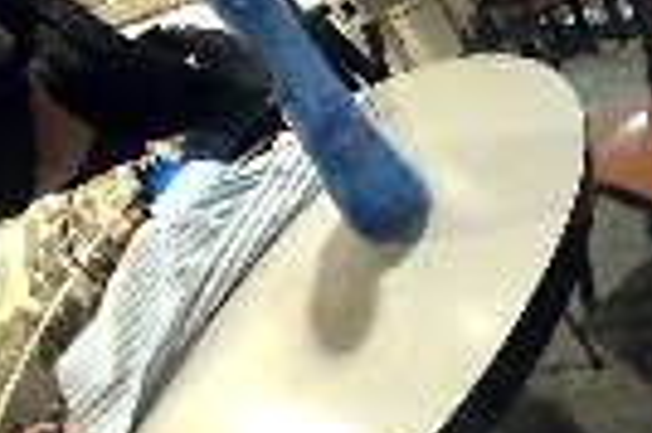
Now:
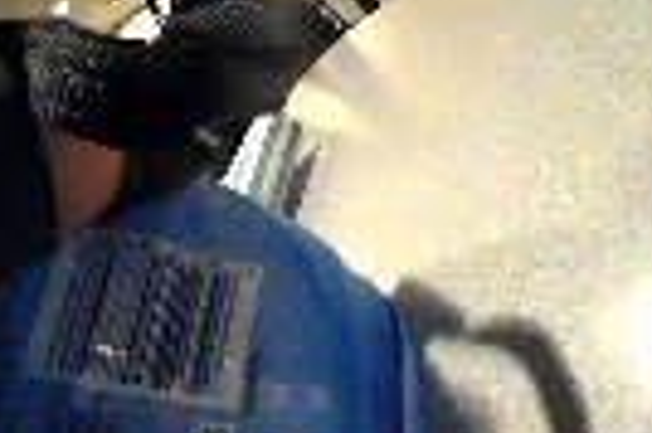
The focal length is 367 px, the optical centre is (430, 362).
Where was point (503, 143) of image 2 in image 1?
[463, 100]
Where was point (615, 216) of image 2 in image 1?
[482, 104]
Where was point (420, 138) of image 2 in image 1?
[438, 103]
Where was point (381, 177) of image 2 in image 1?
[421, 113]
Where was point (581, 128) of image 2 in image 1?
[481, 95]
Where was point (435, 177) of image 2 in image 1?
[442, 109]
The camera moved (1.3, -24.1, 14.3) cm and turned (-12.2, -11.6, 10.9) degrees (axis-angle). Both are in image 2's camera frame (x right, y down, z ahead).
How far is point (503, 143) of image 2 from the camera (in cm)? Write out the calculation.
Match in image 1: (463, 100)
Lens distortion: too large to triangulate
Depth by eye ≈ 7.4 cm
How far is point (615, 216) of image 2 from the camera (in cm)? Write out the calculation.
Match in image 1: (482, 104)
Lens distortion: too large to triangulate
Depth by eye ≈ 5.2 cm
